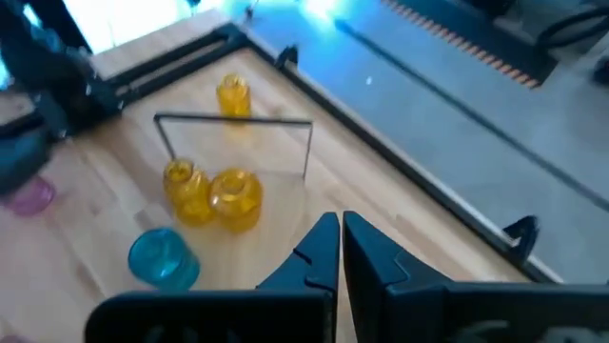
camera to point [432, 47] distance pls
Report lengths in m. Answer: About 2.211m from the camera.
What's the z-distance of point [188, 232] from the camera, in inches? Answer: The depth is 17.9in.
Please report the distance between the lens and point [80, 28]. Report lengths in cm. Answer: Around 82.9cm.
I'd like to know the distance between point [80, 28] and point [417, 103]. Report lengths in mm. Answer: I'd say 1683mm.
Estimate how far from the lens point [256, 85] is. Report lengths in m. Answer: It's roughly 0.679m from the lens.
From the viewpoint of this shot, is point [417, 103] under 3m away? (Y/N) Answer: Y
